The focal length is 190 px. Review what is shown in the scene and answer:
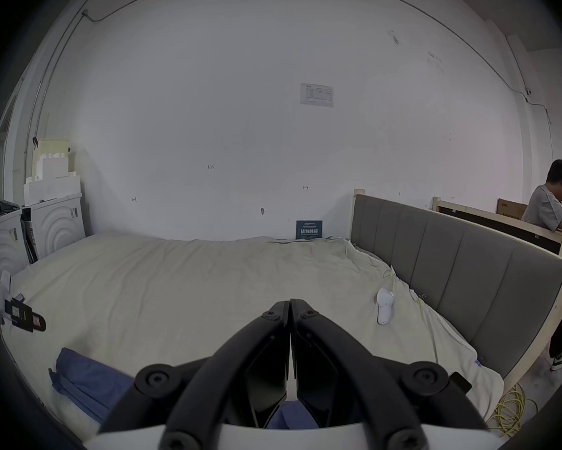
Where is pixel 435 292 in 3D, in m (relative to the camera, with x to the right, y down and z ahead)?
(0.469, 0.214, 0.422)

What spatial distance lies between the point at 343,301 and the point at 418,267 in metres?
0.291

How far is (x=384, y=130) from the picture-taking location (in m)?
1.107

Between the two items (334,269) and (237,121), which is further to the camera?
(237,121)

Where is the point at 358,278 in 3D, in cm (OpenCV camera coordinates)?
(30.1, 21.2, 67.0)

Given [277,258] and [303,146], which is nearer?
[277,258]

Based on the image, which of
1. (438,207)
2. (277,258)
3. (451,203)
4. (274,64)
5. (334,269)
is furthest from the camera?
(438,207)

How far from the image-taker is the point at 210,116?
3.401 ft

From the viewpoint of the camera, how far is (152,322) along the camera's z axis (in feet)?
1.377

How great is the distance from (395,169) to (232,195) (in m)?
1.182

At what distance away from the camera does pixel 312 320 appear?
3.13 inches

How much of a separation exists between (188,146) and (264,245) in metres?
0.817

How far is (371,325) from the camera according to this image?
434 millimetres

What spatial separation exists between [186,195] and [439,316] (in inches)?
55.82

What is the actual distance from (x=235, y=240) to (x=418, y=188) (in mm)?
1476

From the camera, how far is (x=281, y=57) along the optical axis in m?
0.947

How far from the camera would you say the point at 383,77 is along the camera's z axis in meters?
0.990

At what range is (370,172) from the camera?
1.181 m

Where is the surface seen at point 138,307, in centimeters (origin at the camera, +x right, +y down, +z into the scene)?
(-46.5, 26.8, 46.0)

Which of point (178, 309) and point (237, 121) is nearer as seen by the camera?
point (178, 309)

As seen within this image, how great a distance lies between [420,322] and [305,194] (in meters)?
0.972

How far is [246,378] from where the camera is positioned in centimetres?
5.3

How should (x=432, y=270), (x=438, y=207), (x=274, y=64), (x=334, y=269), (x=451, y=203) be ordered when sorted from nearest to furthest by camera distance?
(x=432, y=270) < (x=334, y=269) < (x=274, y=64) < (x=451, y=203) < (x=438, y=207)
